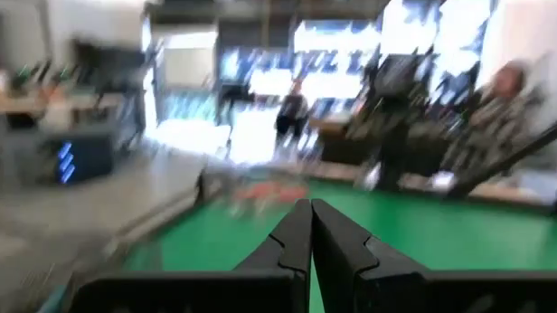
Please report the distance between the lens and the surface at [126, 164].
361.2 centimetres.
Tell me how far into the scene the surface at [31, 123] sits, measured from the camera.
281.9 centimetres.
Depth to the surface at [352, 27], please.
370.5 centimetres.
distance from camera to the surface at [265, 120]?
411.7 centimetres.
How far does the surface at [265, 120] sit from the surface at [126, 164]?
186.1 centimetres.
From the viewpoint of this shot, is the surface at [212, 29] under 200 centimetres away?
No.
